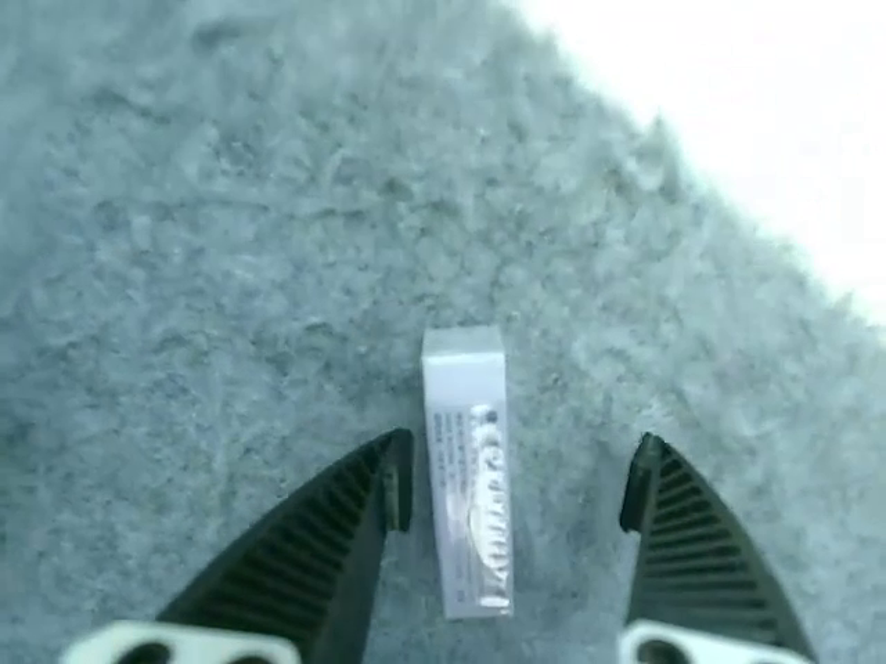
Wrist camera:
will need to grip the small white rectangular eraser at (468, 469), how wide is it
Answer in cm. 1.5
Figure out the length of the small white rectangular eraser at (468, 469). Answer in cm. 6.3
